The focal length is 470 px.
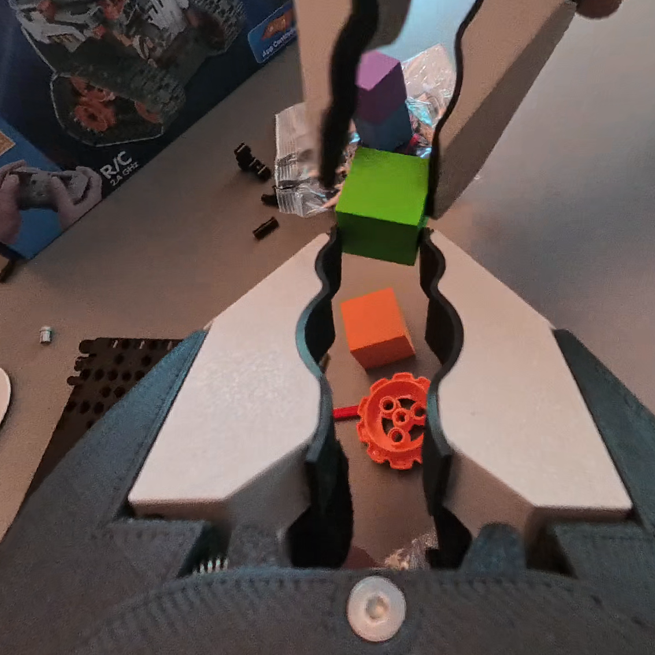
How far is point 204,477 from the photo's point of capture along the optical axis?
0.071 metres

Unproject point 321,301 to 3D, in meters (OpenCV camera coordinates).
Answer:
(-0.001, -0.006, 0.103)

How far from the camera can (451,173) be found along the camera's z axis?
126 mm

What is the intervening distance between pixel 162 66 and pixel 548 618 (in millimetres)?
357

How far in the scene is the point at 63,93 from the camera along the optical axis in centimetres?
28.4

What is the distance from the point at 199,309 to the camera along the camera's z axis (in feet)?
0.902

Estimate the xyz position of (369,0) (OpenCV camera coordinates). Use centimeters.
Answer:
(1.2, -9.3, 12.2)

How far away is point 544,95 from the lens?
260 mm

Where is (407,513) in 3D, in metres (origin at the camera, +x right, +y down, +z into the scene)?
(0.034, 0.073, 0.194)

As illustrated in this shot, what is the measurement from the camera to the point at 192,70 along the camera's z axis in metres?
0.324

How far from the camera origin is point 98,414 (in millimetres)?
235

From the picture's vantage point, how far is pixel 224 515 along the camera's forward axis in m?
0.067

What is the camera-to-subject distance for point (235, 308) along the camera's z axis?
10.3 cm
